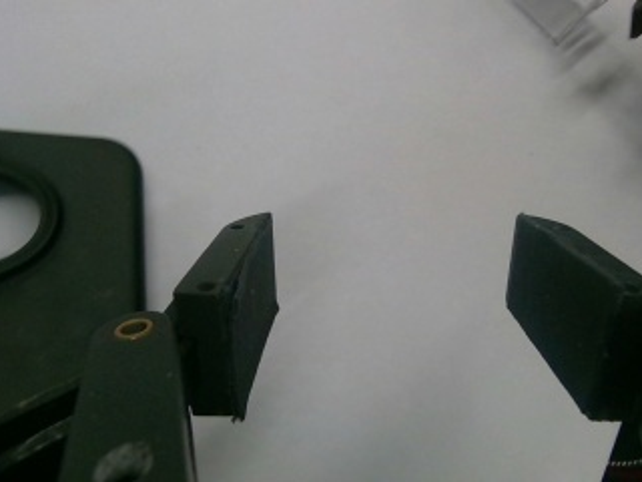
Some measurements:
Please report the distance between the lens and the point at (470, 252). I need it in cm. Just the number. 20.4
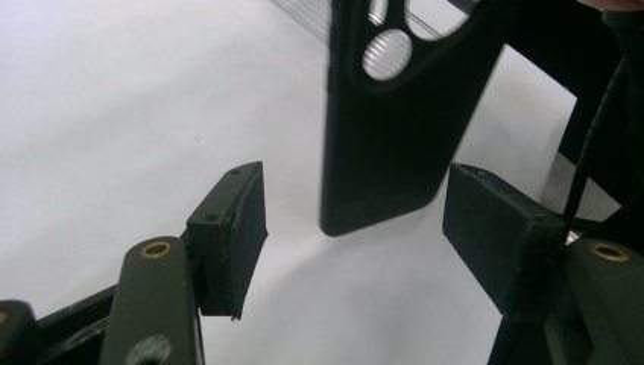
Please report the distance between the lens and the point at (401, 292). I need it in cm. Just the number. 22.5
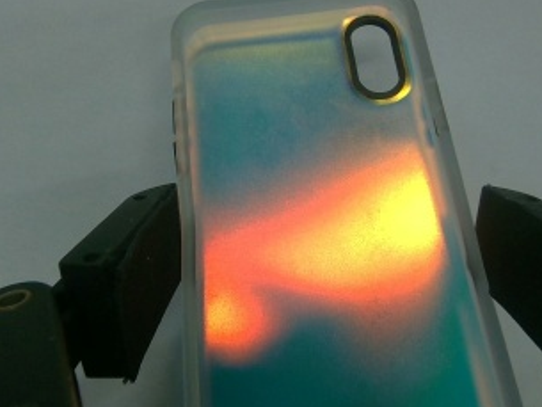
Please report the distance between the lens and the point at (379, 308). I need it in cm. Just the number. 8.1
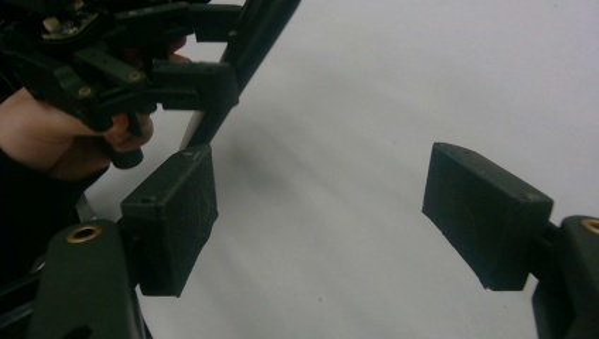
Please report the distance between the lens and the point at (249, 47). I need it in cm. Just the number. 15.5
